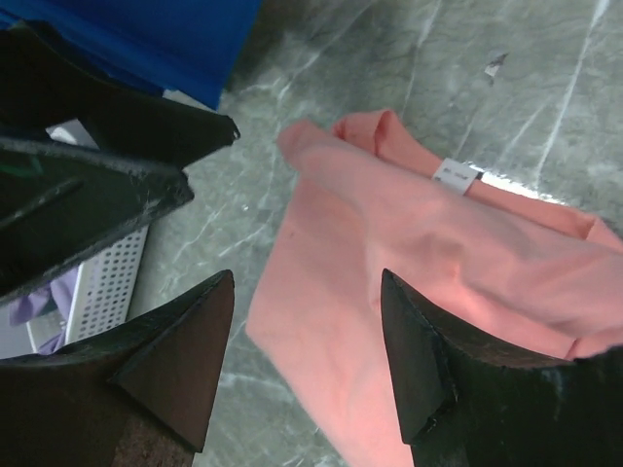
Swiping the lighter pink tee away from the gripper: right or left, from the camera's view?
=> Right.
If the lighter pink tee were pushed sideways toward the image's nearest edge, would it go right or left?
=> Right.
